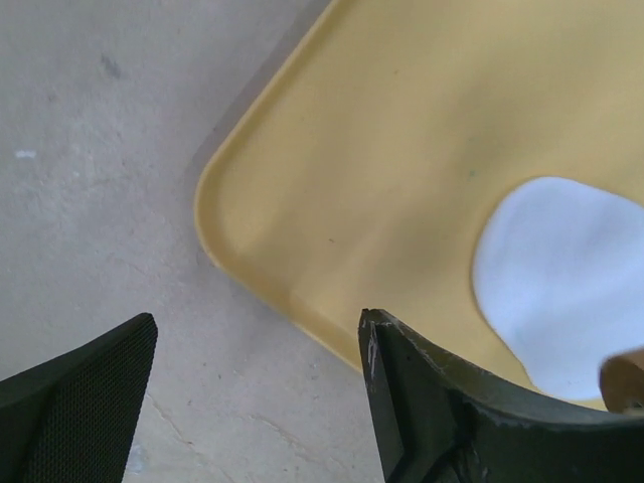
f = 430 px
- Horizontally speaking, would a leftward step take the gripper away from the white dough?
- yes
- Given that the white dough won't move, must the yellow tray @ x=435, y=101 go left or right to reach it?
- right
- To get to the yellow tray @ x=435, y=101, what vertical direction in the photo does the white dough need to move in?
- up
